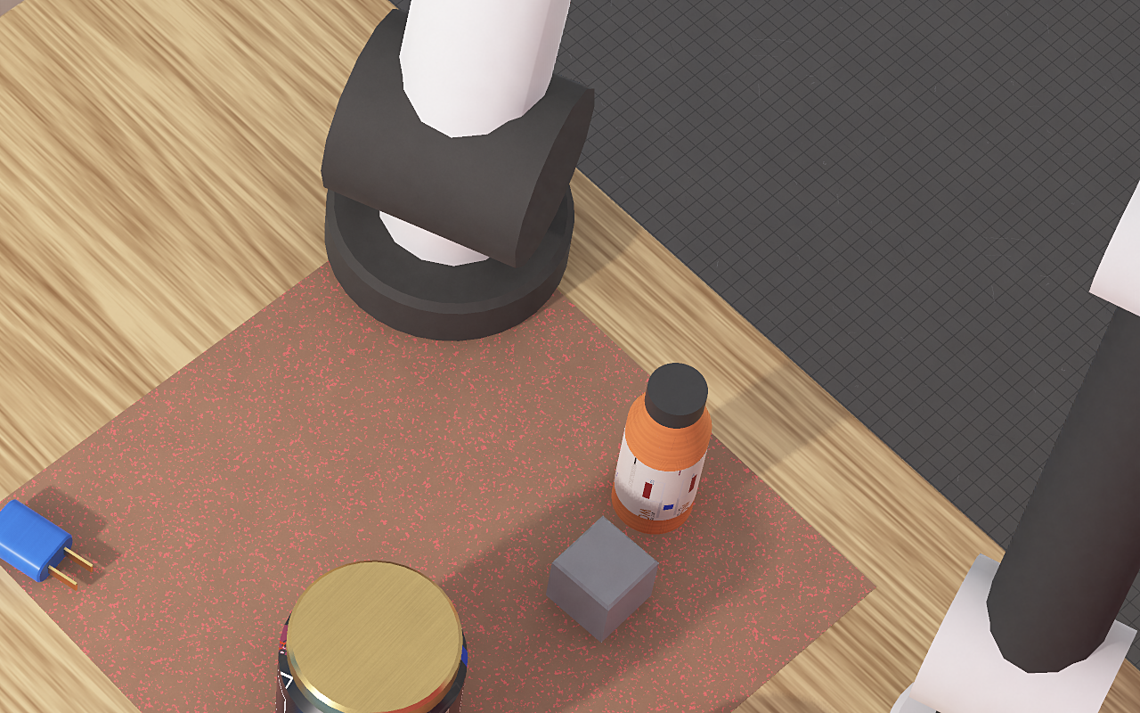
Less than 0.7 m between the lens and the plug at pixel (36, 544)?
Answer: No.
Less than 2 m between the lens and the spot at pixel (1099, 77)?
Answer: No.
Less than 3 m between the lens and the cube at pixel (601, 578)?
Answer: Yes.
